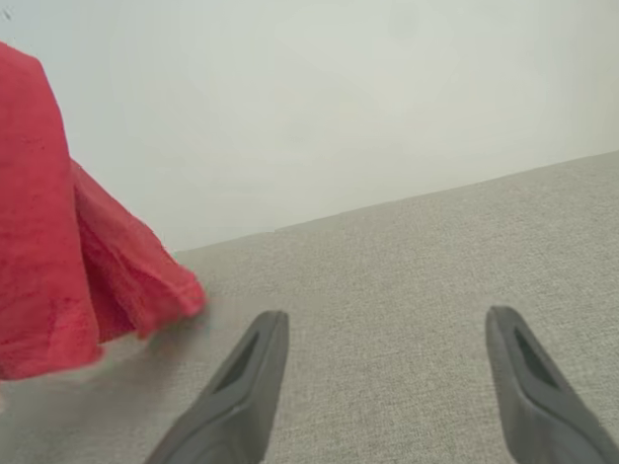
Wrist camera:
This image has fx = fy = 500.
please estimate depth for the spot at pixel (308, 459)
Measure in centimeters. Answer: 21.6 centimeters.
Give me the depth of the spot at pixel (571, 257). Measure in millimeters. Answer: 292 millimeters.
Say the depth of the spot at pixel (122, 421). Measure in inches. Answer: 11.1 inches.
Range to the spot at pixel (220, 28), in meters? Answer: 0.626 meters.
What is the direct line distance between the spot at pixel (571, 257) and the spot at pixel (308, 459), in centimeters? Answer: 20.4 centimeters.
